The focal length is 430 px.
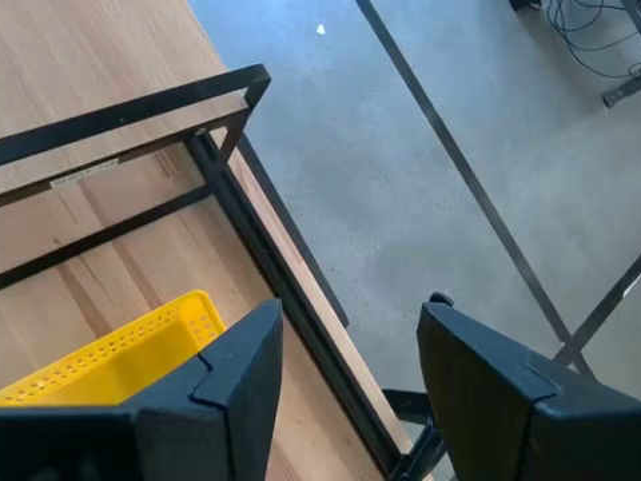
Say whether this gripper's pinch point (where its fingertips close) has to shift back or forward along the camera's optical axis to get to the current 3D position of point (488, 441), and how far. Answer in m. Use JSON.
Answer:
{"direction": "back", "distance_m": 0.037}

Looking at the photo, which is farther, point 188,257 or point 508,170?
point 508,170

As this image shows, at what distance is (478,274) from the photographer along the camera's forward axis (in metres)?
1.693

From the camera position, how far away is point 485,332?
86 mm

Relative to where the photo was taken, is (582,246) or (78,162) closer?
(78,162)

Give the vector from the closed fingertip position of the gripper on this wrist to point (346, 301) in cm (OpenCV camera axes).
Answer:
(7.5, 17.6, 129.1)

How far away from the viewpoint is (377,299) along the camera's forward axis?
57.27 inches

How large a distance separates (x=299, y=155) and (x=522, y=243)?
105.2 centimetres

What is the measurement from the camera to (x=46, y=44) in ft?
1.198

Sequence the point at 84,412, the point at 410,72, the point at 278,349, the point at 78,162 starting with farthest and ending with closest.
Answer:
1. the point at 410,72
2. the point at 78,162
3. the point at 278,349
4. the point at 84,412

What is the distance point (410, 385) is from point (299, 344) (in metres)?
1.141

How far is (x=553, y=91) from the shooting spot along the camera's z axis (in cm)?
227.6

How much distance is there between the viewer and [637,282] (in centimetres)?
216.7

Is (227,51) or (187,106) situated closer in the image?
(187,106)

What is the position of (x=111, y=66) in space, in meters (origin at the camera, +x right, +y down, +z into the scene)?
(-0.189, -0.157, 0.386)

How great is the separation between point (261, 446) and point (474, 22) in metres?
2.450

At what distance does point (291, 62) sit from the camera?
157.0 cm

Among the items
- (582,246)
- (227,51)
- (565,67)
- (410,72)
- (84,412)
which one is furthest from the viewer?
(565,67)

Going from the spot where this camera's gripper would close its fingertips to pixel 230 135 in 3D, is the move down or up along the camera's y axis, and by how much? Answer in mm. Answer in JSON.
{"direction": "up", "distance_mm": 90}

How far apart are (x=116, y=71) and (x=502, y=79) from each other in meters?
2.117

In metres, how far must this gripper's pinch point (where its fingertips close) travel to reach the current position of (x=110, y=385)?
0.281

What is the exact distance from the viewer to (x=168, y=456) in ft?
0.129

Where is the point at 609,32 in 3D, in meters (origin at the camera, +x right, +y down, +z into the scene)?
(1.730, -1.245, 2.605)

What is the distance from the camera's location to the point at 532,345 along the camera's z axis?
172.2cm

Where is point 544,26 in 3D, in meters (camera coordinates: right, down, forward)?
(1.235, -1.186, 2.401)

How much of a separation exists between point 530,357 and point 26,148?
19.2cm
